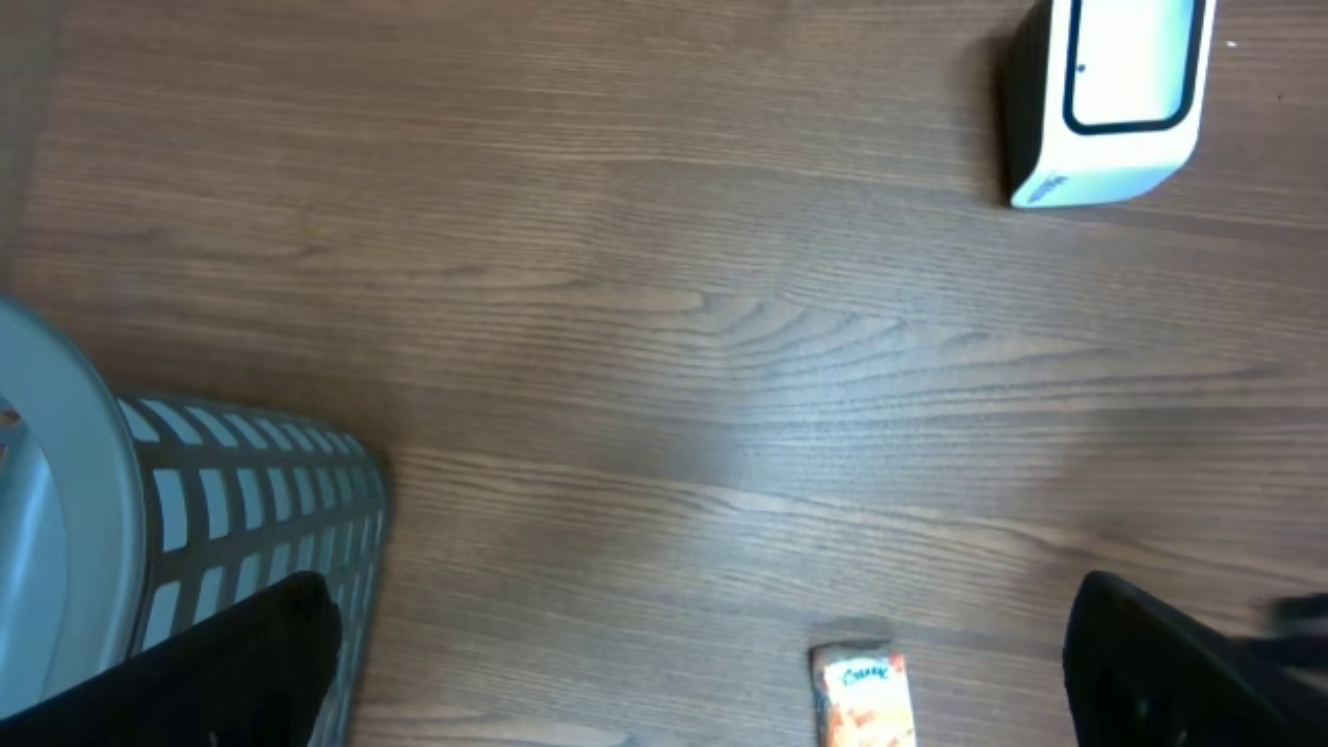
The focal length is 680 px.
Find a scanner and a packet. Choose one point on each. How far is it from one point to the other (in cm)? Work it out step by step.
Scanner: pixel (1113, 94), depth ~ 37.7 cm
Packet: pixel (866, 696), depth ~ 39.6 cm
Offset in the image plane ~ 37.3 cm
Depth offset = 39.6 - 37.7 = 1.9 cm
Distance = sqrt(offset in the image plane**2 + depth offset**2) = sqrt(37.3**2 + 1.9**2) = 37.3 cm
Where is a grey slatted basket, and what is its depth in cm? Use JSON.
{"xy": [229, 528], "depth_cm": 24.2}
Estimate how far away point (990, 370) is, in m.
0.437
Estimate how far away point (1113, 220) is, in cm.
44.2
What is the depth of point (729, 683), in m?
0.427
